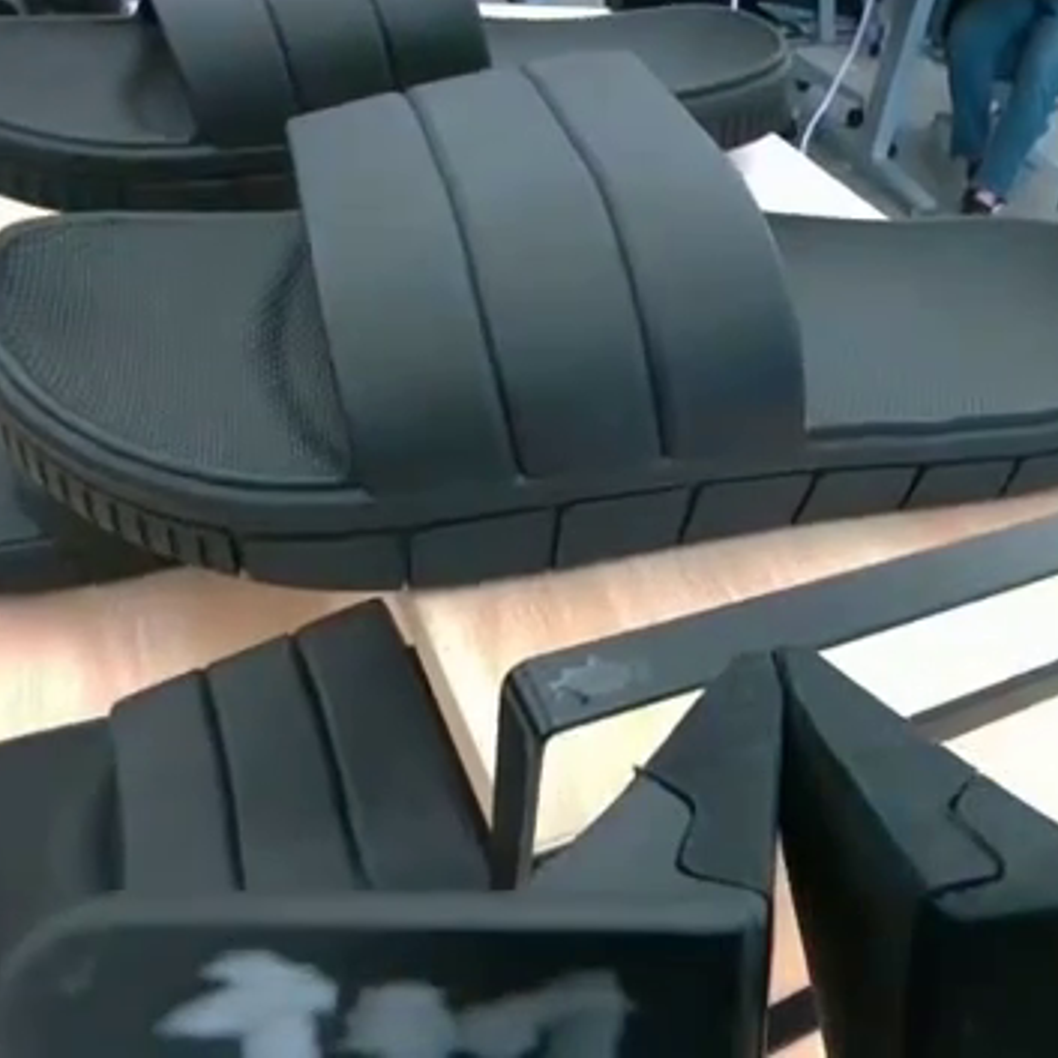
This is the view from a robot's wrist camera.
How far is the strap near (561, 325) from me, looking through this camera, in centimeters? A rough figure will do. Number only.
15

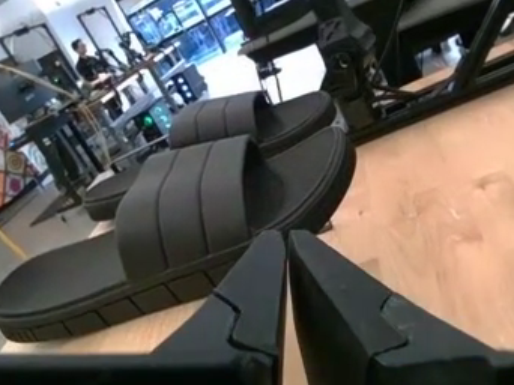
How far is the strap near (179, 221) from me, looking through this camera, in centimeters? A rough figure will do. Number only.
27

